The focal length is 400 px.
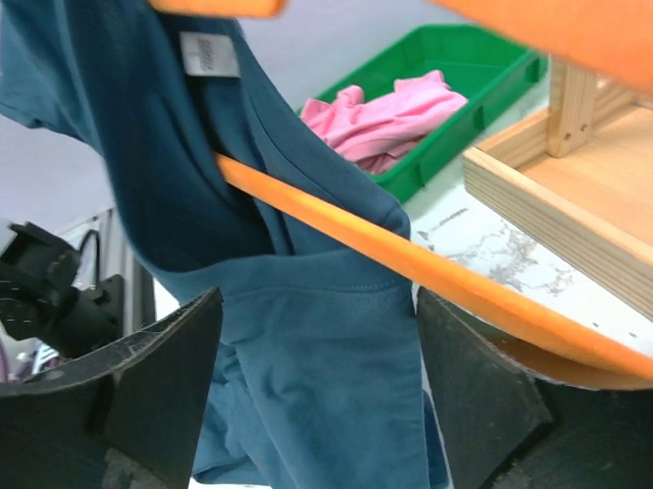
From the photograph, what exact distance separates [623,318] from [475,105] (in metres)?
0.28

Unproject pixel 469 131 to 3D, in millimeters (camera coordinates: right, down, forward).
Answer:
(180, -141, 492)

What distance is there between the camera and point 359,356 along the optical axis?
0.17 meters

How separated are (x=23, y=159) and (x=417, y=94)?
60.1 centimetres

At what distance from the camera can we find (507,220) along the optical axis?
0.40 m

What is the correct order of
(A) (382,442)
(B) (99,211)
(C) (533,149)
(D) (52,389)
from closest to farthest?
(D) (52,389) → (A) (382,442) → (C) (533,149) → (B) (99,211)

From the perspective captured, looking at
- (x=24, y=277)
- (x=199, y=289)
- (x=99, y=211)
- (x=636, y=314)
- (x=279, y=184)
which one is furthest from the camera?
(x=99, y=211)

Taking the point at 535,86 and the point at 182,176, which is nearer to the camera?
the point at 182,176

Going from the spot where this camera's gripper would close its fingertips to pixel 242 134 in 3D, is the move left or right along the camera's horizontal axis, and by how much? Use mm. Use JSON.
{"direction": "left", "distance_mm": 27}

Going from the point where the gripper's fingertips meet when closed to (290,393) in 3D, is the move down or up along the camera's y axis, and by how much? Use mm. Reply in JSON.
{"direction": "down", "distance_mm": 48}

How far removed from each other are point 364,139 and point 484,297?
0.39m

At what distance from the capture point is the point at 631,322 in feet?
0.97

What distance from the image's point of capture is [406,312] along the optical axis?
0.15 m

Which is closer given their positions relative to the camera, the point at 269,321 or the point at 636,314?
the point at 269,321

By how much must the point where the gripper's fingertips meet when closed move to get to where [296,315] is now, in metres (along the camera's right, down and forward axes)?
(-0.010, 0.008, 0.014)

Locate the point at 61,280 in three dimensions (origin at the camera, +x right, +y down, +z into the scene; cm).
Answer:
(-25.9, 3.5, 38.8)

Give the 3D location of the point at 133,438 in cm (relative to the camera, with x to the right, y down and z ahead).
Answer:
(-3.9, 3.9, 8.0)

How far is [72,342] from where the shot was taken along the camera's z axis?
0.42 meters

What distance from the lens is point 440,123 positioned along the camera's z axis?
46.8 cm

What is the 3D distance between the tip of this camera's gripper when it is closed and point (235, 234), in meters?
0.04

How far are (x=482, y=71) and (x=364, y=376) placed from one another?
0.61 meters

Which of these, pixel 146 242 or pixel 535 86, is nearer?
pixel 146 242

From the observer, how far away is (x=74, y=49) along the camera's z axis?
115 millimetres

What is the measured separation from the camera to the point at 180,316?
114 mm

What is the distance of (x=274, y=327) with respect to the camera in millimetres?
170

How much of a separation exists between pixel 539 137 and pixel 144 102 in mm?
419

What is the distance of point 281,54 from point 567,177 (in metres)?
0.47
